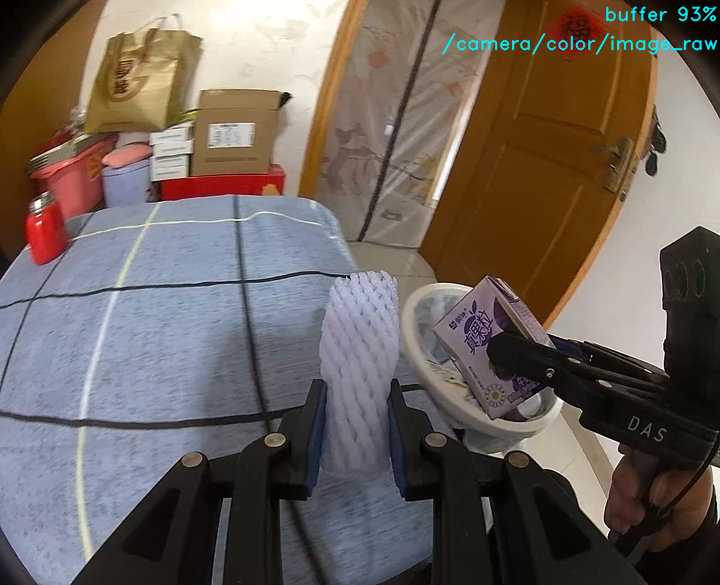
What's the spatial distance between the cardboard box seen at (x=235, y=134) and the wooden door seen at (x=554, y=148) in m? 1.013
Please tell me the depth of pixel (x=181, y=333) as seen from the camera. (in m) 0.215
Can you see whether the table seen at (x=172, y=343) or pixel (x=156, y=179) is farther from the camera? pixel (x=156, y=179)
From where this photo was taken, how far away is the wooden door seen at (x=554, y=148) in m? 0.629
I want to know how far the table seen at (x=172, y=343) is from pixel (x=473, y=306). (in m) 0.239
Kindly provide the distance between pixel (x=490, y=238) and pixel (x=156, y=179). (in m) 1.229
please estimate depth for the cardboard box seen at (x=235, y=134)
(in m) 0.608
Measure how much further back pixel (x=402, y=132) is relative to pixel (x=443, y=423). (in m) 0.927
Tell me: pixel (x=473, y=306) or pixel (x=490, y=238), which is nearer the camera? pixel (x=473, y=306)
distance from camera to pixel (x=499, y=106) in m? 0.909
